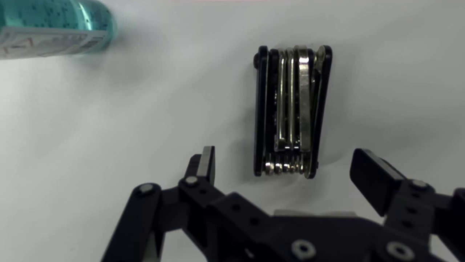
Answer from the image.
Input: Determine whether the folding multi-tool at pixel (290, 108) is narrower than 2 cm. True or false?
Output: false
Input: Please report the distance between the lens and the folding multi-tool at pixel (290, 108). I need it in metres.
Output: about 0.151 m
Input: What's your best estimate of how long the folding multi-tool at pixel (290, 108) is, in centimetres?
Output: about 8.4 cm
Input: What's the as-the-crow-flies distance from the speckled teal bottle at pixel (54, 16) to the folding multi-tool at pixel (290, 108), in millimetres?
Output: about 131 mm
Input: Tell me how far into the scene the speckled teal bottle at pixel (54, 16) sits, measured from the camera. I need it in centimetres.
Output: about 11.7 cm
